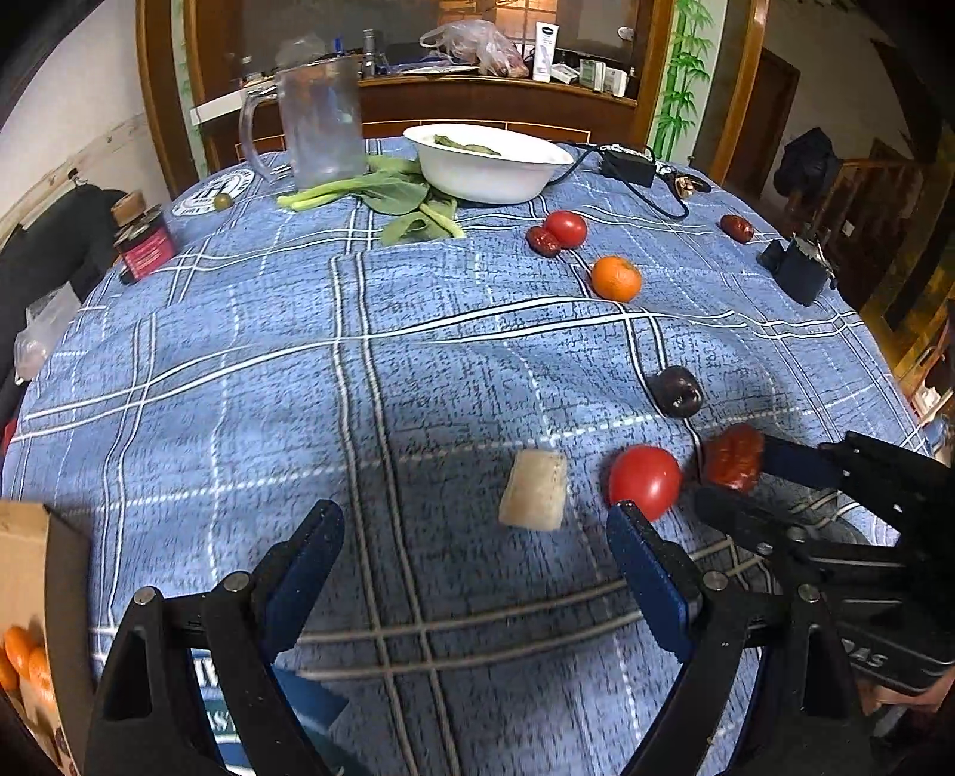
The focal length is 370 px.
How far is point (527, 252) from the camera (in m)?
0.244
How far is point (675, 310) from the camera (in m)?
0.214
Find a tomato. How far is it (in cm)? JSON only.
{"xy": [645, 481], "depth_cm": 12.4}
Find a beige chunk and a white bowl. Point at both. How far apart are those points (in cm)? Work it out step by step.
Beige chunk: at (535, 490), depth: about 11.9 cm
White bowl: at (478, 179), depth: about 25.3 cm
Difference across the image: about 20.6 cm
Depth difference = 25.3 - 11.9 = 13.4 cm
Distance = sqrt(difference across the image^2 + depth difference^2) = sqrt(20.6^2 + 13.4^2) = 24.6 cm
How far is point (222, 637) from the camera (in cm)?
4.8
